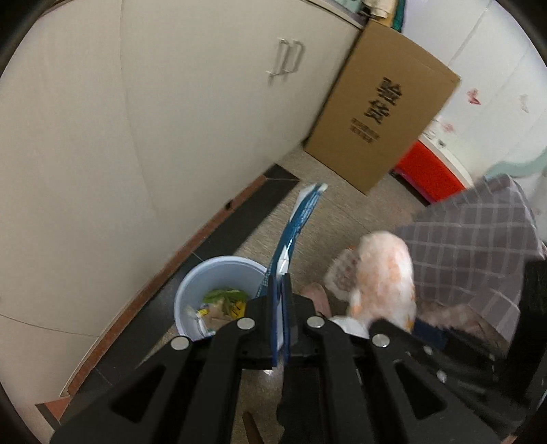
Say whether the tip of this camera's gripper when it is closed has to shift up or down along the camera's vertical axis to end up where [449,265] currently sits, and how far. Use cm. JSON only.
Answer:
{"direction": "down", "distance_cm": 2.6}

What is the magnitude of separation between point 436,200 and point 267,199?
3.783 ft

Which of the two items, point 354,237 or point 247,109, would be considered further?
point 354,237

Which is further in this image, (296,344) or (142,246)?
(142,246)

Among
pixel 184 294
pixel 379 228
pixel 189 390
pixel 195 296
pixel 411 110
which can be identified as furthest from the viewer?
pixel 379 228

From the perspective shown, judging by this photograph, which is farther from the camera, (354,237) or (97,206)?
(354,237)

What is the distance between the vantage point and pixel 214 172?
0.509 m

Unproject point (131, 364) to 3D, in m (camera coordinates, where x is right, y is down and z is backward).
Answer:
(-0.462, 0.435, -0.446)

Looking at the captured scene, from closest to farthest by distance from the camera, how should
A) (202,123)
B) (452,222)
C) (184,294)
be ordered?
1. (452,222)
2. (202,123)
3. (184,294)

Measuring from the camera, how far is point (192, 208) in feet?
1.753

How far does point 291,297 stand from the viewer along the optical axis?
96mm

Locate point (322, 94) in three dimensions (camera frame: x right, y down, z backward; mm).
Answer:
(207, -585, -763)

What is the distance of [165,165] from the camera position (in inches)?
12.98

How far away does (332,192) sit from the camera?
3.277 feet

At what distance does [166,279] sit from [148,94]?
576 millimetres

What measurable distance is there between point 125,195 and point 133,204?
36 millimetres

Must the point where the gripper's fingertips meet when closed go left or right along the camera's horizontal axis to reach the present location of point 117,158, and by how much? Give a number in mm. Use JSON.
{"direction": "left", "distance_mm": 220}

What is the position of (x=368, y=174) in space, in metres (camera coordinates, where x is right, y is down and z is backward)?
(0.478, -0.275, -0.977)

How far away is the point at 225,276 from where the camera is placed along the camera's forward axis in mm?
522

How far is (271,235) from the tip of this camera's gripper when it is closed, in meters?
0.669

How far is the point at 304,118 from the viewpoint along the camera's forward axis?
0.810 meters

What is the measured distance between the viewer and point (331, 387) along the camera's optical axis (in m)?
0.045

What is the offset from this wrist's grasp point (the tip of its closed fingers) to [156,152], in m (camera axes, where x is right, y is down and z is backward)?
(-0.194, -0.158, -0.158)

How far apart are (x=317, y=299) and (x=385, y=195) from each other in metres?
0.843

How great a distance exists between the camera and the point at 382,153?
0.859 m

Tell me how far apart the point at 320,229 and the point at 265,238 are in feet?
0.810

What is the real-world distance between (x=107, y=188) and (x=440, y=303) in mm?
570
